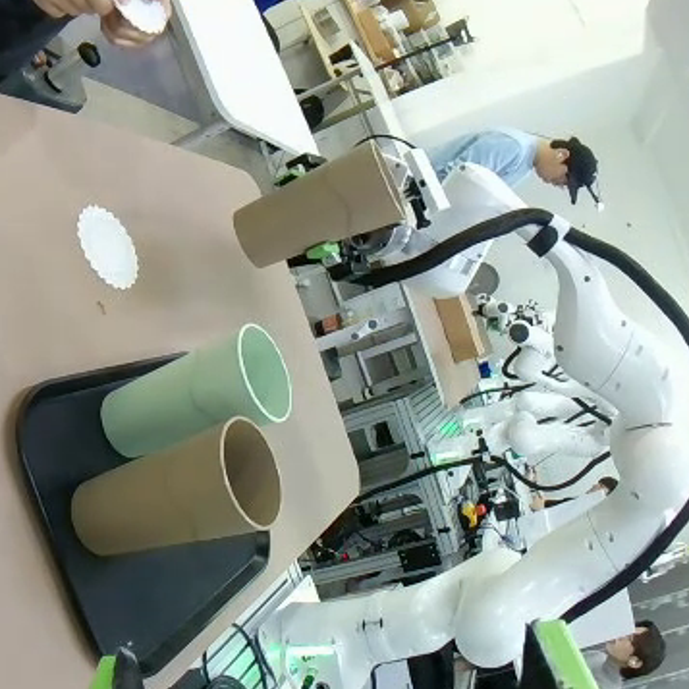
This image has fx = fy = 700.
Operator: Using top-left origin pixel coordinates, which of the tan cup at pixel column 211, row 487 or the green cup at pixel column 232, row 379 has the minimum vertical coordinate?
Robot: The green cup.
Operator: Which way should the tan cup at pixel column 211, row 487 slide to get closer to the centre of the photo, right or left?
Robot: Right.
Operator: Turning the photo upside down by flipping it top to bottom, on which side would the green cup at pixel column 232, row 379 appear, left or right?
Robot: Left.
